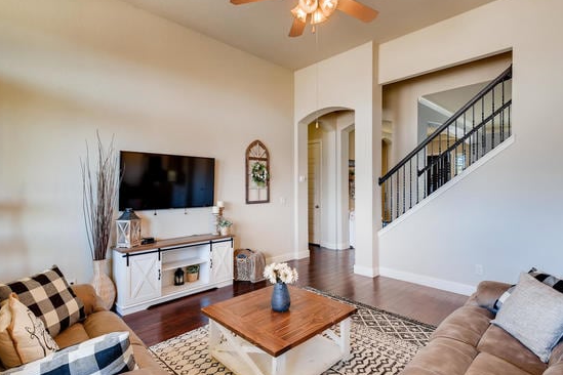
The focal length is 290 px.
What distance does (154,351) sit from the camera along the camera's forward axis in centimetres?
253

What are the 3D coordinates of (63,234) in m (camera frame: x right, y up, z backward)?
(-2.35, -0.50, -3.23)

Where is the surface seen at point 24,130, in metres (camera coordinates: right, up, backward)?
(-2.56, 0.57, -3.00)

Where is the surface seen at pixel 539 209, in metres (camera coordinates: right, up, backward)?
(2.88, -0.24, -3.17)

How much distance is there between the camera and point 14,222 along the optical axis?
2961mm

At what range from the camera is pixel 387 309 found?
330 centimetres

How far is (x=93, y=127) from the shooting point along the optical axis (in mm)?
3400

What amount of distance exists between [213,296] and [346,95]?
12.0 ft

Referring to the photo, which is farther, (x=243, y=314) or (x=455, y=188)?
(x=455, y=188)

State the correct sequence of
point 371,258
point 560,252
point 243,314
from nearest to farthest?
point 243,314 → point 560,252 → point 371,258

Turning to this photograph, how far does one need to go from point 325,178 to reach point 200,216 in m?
3.34

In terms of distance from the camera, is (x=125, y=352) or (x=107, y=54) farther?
(x=107, y=54)

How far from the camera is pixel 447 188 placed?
3.87 meters

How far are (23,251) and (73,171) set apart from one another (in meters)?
0.91

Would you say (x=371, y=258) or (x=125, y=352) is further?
(x=371, y=258)

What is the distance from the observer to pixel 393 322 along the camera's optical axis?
2981 mm

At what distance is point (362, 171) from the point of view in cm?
461

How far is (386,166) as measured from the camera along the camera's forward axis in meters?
6.90

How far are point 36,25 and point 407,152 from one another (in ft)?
17.9

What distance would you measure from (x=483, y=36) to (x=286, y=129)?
10.4 ft

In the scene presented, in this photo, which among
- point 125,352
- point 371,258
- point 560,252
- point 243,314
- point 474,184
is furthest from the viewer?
point 371,258

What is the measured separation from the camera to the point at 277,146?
5.31 meters

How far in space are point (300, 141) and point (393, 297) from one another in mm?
3143
